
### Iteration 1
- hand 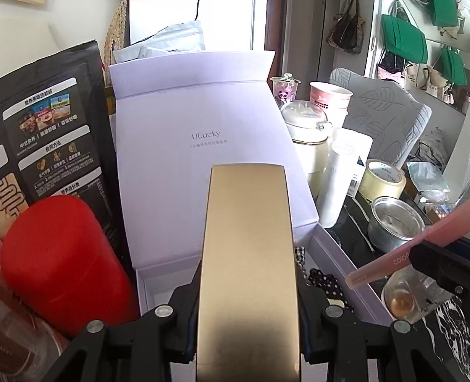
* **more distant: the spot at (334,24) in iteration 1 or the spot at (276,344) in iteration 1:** spot at (334,24) in iteration 1
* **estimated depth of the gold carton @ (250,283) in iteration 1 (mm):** 78

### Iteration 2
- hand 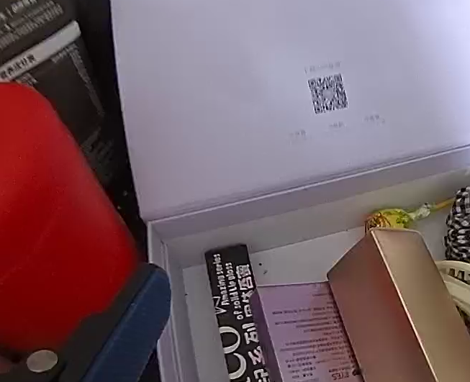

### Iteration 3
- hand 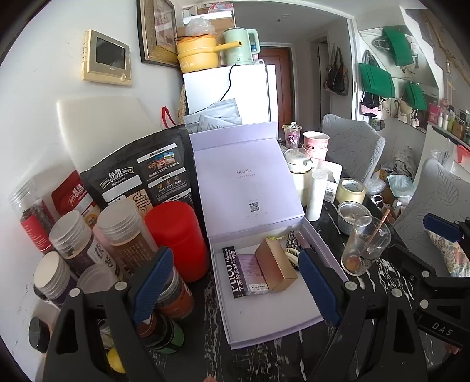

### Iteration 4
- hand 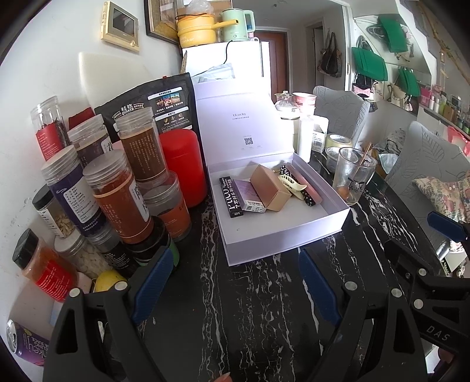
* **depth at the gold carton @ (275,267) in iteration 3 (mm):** 296
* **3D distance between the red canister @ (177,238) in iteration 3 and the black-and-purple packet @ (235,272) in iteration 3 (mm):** 136
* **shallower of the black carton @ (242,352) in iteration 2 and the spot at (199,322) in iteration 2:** black carton @ (242,352) in iteration 2
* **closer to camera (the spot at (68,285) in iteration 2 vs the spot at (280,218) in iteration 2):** spot at (68,285) in iteration 2
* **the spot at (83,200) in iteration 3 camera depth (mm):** 256
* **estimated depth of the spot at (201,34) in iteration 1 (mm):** 383
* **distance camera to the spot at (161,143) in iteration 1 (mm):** 262
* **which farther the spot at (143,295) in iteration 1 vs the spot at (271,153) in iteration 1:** spot at (271,153) in iteration 1
